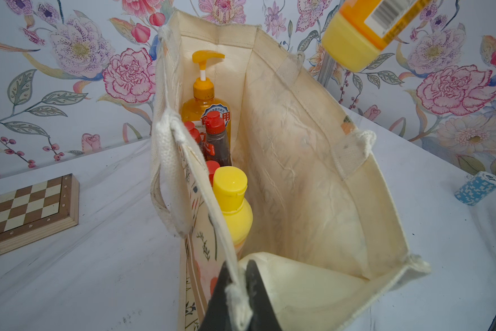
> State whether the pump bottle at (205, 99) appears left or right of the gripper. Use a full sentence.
Horizontally, the pump bottle at (205, 99) is offset from the gripper to the left.
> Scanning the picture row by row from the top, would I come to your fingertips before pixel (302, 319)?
Yes.
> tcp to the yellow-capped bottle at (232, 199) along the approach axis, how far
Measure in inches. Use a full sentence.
The axial distance from the jaws to the yellow-capped bottle at (232, 199) is 2.2 in.
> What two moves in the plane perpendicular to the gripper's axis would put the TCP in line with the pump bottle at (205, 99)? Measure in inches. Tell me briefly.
You'd move 2.3 in left and 1.4 in up.
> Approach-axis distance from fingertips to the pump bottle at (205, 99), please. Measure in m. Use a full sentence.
Along the gripper's pointing direction, the pump bottle at (205, 99) lies ahead of the fingertips by 0.264 m.
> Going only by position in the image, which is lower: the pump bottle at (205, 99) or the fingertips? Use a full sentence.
The fingertips are lower in the image.
